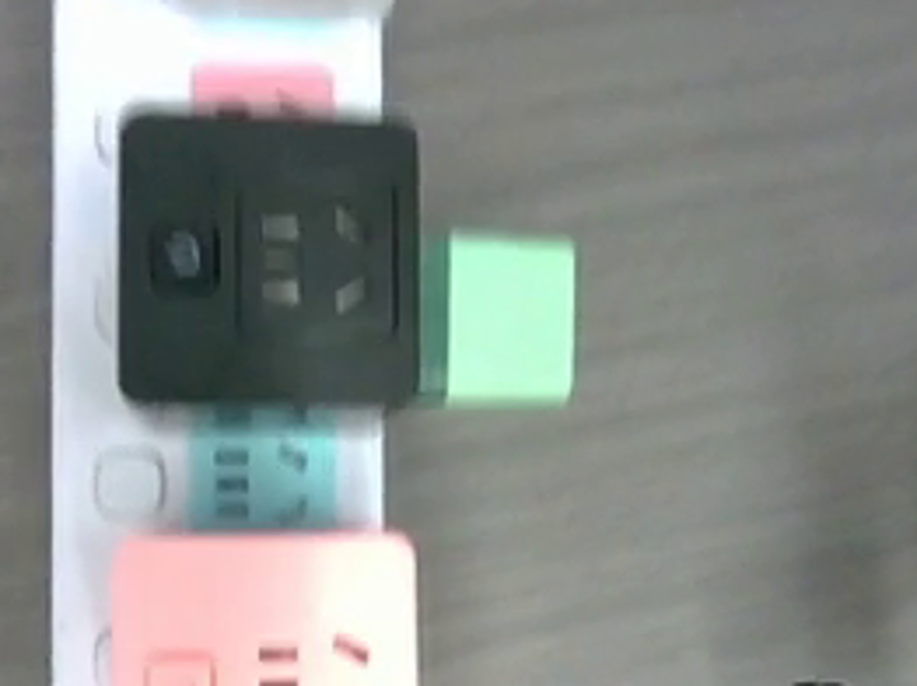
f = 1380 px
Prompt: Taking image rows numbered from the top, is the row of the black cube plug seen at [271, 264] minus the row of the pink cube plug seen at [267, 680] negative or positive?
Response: negative

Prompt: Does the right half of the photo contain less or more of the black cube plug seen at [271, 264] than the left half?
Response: less

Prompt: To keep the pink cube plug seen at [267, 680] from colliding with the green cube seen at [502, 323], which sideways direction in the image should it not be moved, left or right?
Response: right

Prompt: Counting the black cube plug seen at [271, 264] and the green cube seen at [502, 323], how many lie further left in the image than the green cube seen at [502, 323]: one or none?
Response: one

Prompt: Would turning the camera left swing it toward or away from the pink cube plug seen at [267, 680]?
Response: toward

